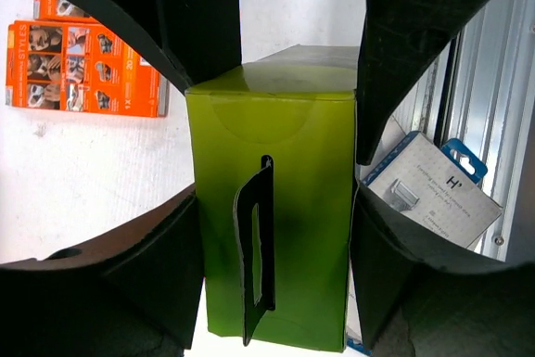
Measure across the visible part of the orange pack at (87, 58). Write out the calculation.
Physical size: about 9.9 cm
Opposite edges: (84, 112), (90, 24)
Apparent size = sqrt((90 - 84)^2 + (112 - 24)^2) = 88 px
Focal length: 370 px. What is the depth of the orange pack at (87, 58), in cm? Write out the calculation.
Distance = focal length * physical size / apparent size = 370 * 9.9 / 88 = 41.6 cm
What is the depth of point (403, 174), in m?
0.347
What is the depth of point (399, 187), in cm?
34.8
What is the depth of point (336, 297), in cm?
12.4
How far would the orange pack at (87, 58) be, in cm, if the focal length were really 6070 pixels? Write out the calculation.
Distance = focal length * physical size / apparent size = 6070 * 9.9 / 88 = 682.9 cm
